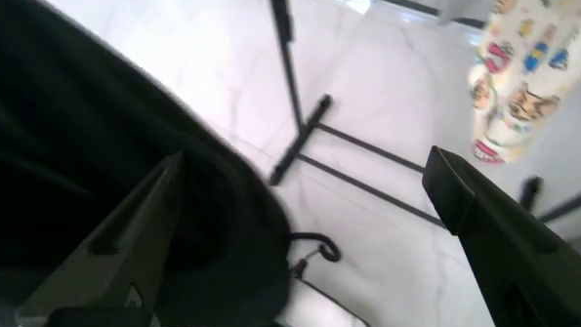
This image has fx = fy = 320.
Does the camera see point (504, 174) from a shorter distance than point (420, 29)? Return a boolean.
=> True
what depth is point (564, 26) at
Roughly is fine.
=> 370 mm.
Could you estimate how far point (420, 210) is from the camera? Roughly is fine.
=> 974 mm.
Give me the depth of point (223, 118). Roughly is fine.
=> 1218 mm.
Where along the depth axis is point (454, 72), counting from the camera? Roughly is fine.
=> 1171 mm.
Estimate how far from the lens point (386, 68) is. Roughly is fine.
=> 1221 mm.
